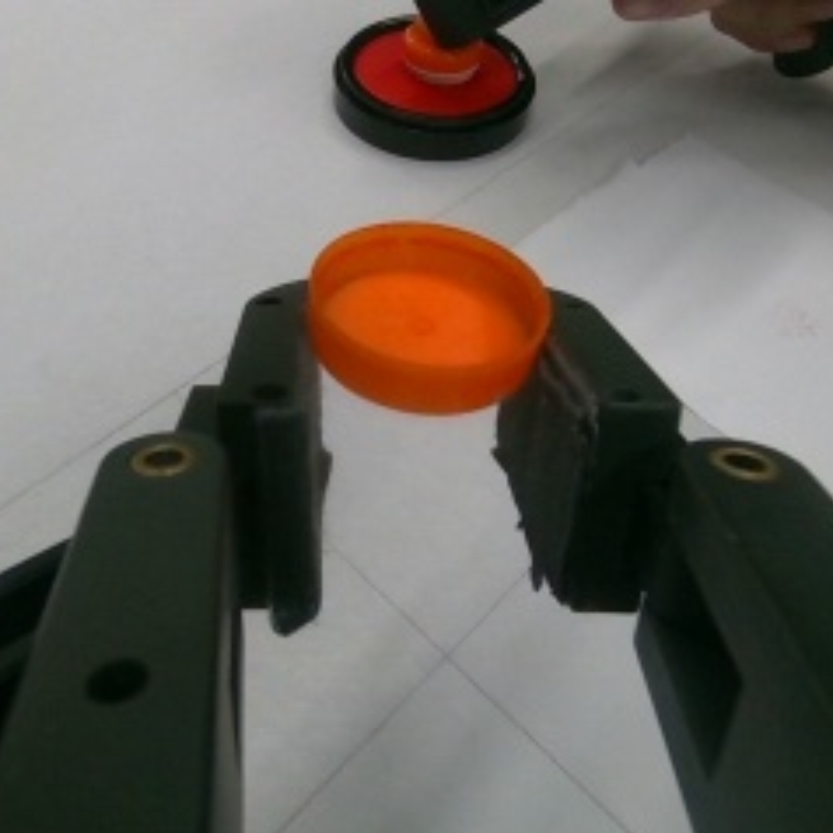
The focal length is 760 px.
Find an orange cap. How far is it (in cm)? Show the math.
Pixel: (428, 306)
Edges: (309, 318), (547, 318)
Span in pixels = 547 − 309 = 238 px
Actual span ≈ 3.3 cm
Depth = focal length × actual span / span in pixels = 760 × 3.3 / 238 = 10.5 cm
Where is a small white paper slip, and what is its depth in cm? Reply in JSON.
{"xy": [820, 344], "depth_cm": 21.2}
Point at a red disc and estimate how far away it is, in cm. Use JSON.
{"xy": [439, 99], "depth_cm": 25.0}
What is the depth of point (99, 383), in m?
0.193
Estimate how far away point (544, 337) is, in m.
0.102
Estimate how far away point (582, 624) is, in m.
0.163
